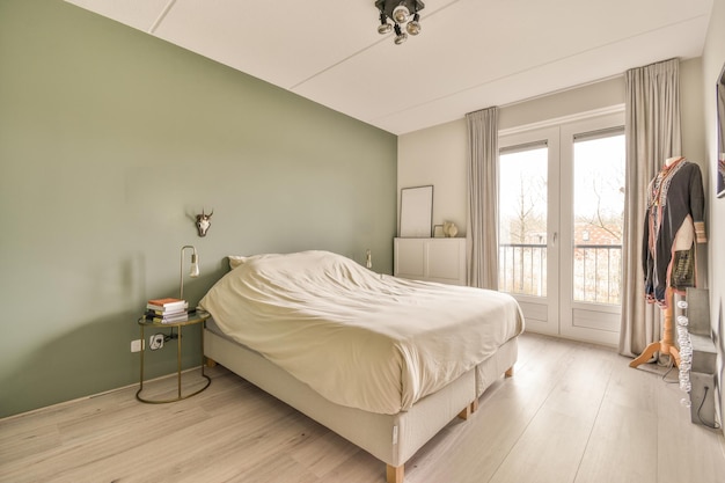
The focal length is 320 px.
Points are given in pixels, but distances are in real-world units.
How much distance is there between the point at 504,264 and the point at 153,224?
382 centimetres

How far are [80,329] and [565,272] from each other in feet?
14.5

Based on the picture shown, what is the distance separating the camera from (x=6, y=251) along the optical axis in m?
2.02

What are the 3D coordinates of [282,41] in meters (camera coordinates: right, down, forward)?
(-0.65, -1.62, 2.62)

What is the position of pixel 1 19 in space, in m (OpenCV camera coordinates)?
(-2.24, -1.38, 2.01)

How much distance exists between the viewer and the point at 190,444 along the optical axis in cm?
179

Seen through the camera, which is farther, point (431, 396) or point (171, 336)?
point (171, 336)

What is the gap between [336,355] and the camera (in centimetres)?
162

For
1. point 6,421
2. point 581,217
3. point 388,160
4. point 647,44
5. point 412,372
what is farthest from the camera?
point 388,160

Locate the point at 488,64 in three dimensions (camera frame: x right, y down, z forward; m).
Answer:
(1.14, -1.61, 2.94)

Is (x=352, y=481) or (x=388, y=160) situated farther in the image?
(x=388, y=160)

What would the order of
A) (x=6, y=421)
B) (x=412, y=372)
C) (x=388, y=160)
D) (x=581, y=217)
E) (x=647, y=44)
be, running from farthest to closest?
(x=388, y=160) > (x=581, y=217) > (x=647, y=44) > (x=6, y=421) > (x=412, y=372)

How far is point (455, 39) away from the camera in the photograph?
258 cm

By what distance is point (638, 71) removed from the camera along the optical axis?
118 inches

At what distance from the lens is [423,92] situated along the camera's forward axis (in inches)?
138

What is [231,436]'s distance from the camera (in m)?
1.86

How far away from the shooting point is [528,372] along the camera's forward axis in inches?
108

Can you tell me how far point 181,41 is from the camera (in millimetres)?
2660

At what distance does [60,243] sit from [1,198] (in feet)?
1.28

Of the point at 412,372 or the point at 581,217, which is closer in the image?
the point at 412,372

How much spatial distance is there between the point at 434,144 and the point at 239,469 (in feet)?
13.9

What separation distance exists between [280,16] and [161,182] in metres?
1.58

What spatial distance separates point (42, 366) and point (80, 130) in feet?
5.32
